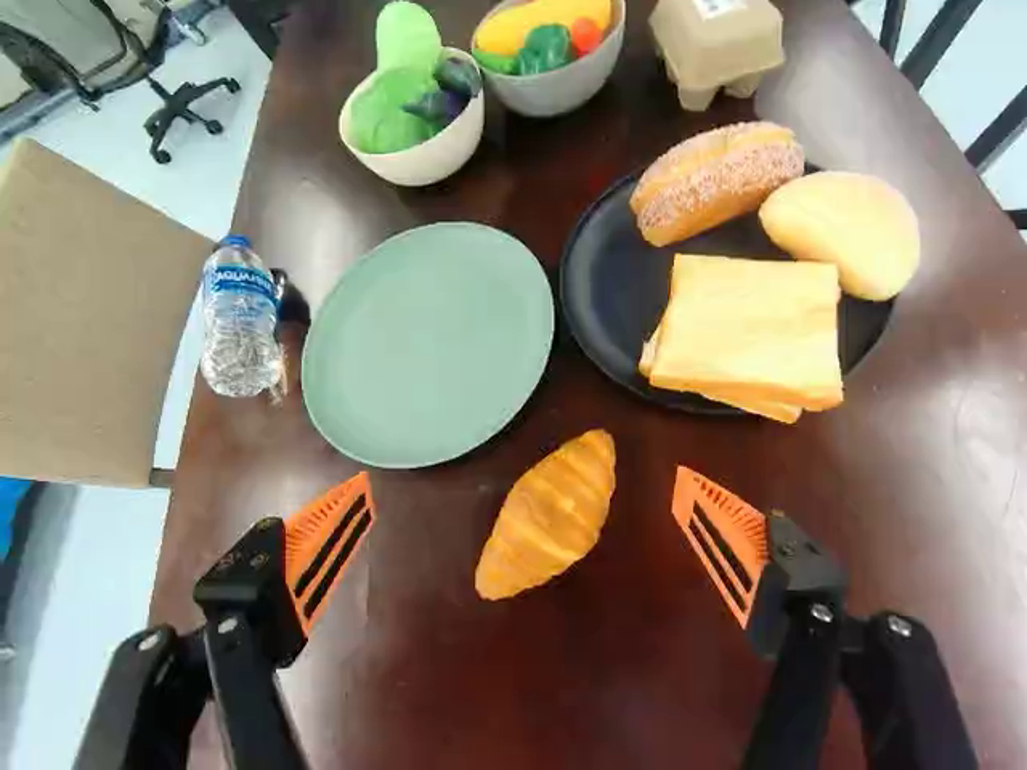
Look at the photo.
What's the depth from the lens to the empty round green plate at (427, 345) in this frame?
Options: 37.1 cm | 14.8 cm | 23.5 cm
37.1 cm
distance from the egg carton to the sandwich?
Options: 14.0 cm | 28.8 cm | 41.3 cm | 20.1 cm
28.8 cm
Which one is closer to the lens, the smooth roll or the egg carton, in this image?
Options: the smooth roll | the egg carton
the smooth roll
